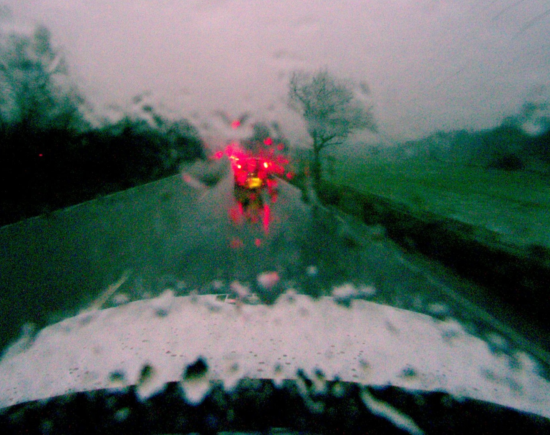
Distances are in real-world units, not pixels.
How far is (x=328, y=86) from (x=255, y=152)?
2017 cm

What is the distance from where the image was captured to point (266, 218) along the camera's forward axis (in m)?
15.8

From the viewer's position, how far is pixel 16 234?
728 cm

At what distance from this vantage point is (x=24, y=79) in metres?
23.3

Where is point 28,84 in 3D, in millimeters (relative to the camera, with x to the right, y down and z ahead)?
(-17240, -9001, 23327)

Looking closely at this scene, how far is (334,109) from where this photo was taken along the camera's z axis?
28958mm

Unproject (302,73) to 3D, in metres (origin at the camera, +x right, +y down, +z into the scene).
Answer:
(2.43, -12.61, 32.06)

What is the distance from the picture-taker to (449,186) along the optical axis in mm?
46947

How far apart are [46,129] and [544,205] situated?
37.1m

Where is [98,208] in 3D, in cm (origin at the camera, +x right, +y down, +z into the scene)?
(-518, -24, 1057)

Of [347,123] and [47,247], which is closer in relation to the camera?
[47,247]

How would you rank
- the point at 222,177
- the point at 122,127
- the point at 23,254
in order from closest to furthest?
the point at 23,254, the point at 222,177, the point at 122,127

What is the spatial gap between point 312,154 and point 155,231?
25868 mm

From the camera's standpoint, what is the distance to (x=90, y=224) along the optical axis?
8.34 meters

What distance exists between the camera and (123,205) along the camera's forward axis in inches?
443

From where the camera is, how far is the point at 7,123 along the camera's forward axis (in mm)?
18946

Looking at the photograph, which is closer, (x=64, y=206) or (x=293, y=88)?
(x=64, y=206)

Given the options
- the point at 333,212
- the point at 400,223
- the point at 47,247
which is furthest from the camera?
the point at 333,212

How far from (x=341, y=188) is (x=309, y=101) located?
55.1 feet

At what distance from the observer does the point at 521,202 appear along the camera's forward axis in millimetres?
33887

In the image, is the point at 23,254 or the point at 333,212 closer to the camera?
the point at 23,254

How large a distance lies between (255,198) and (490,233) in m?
12.8

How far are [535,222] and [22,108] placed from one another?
3185cm
